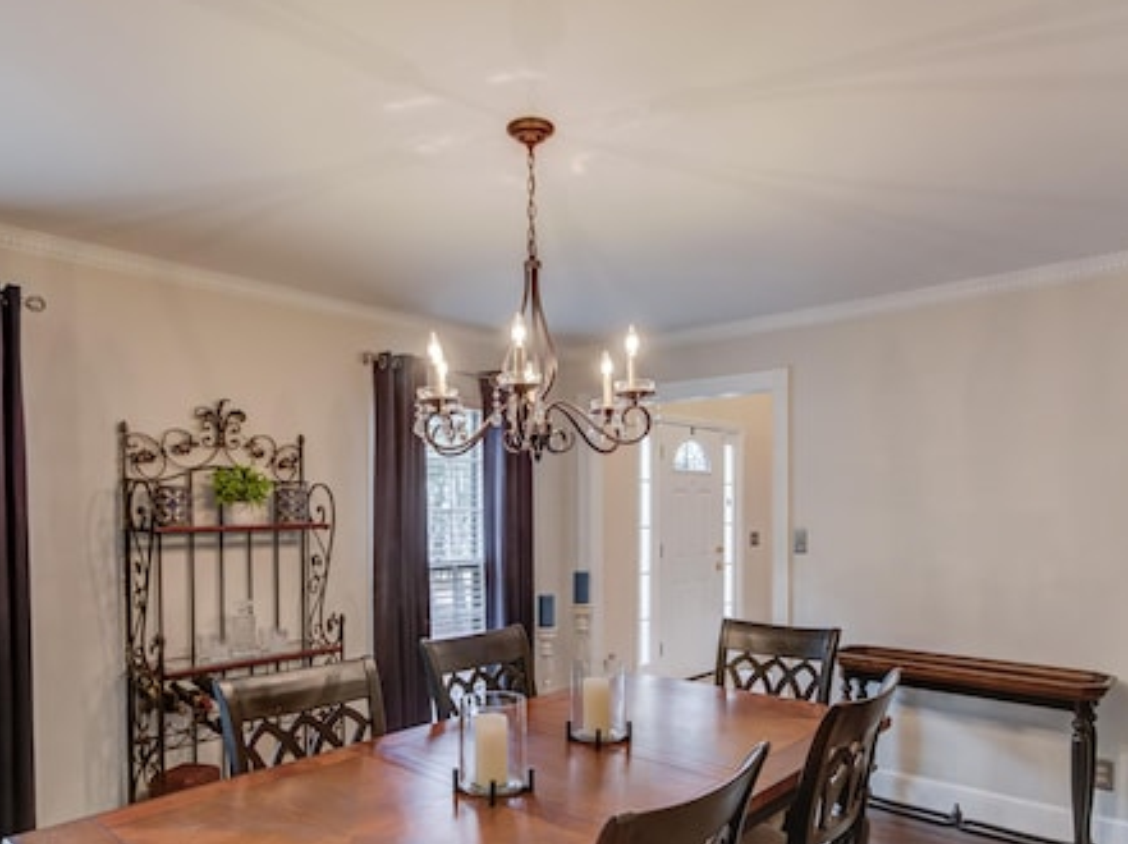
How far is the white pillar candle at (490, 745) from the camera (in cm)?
182.9
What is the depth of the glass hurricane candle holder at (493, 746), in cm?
184.8
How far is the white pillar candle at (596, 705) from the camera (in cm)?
223.8
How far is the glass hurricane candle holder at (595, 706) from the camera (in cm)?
225.0
